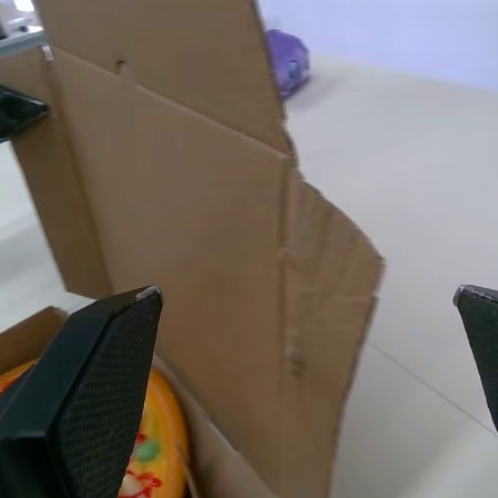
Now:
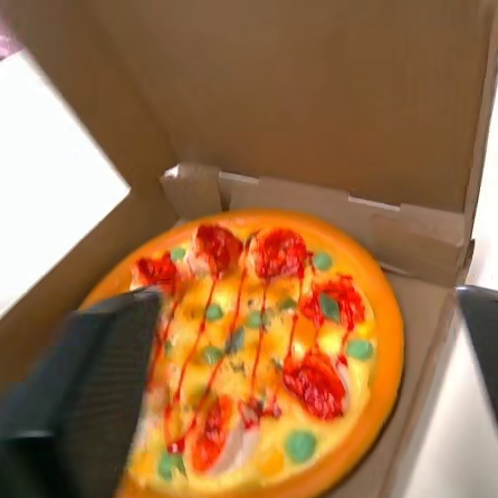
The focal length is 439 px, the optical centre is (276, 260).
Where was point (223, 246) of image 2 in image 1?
hidden
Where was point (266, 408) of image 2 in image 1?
out of view
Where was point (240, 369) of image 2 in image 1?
out of view
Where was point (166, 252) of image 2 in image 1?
hidden
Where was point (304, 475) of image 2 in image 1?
out of view
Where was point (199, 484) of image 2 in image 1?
out of view
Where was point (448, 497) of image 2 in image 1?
out of view
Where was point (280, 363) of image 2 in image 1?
out of view
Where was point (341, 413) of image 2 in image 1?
out of view
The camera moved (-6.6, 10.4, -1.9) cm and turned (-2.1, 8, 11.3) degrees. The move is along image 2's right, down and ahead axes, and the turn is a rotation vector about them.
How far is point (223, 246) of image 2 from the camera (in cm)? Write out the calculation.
In image 1: hidden, so can't triangulate
Estimated depth ~ 23.7 cm
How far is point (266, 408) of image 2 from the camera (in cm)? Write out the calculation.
In image 1: out of view, so can't triangulate
Estimated depth ~ 18.0 cm
